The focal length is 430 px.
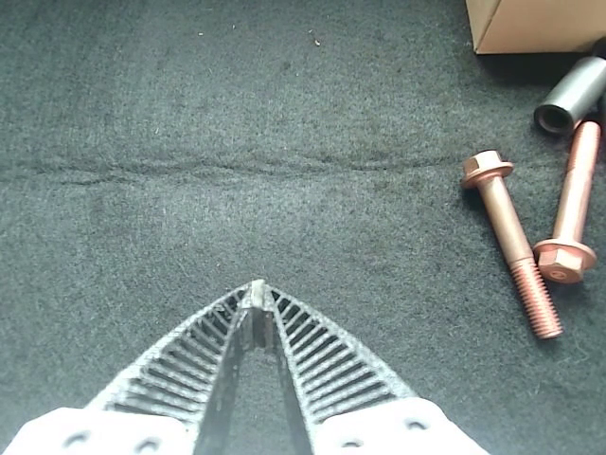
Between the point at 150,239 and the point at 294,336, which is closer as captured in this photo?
the point at 294,336

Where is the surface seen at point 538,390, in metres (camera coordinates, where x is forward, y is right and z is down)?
(0.154, 0.087, 0.060)

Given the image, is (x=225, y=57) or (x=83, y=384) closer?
(x=83, y=384)

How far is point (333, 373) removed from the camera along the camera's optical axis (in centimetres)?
9.4

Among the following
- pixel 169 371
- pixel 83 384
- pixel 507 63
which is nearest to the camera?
pixel 169 371

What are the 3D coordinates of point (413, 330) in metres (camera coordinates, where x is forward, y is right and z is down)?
(0.163, 0.045, 0.041)

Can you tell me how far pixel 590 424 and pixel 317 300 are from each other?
104 mm

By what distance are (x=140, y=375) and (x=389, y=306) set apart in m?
0.103

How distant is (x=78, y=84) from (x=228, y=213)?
103 millimetres

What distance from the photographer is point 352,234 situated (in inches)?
7.02

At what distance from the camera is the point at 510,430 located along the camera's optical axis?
0.149 meters

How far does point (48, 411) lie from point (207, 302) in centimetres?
6.6

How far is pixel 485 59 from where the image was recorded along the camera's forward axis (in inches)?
8.32

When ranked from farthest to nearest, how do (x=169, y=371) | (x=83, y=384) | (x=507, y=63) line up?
(x=507, y=63) > (x=83, y=384) > (x=169, y=371)

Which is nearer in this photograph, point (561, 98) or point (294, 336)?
point (294, 336)

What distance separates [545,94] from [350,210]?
0.111m

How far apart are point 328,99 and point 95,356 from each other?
0.147 meters

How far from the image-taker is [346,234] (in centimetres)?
17.8

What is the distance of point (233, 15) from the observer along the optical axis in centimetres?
22.5

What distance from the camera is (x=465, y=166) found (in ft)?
0.601

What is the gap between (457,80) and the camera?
207 millimetres

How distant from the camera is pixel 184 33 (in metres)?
0.221

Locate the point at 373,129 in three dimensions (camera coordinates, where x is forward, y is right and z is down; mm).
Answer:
(198, 36, -42)
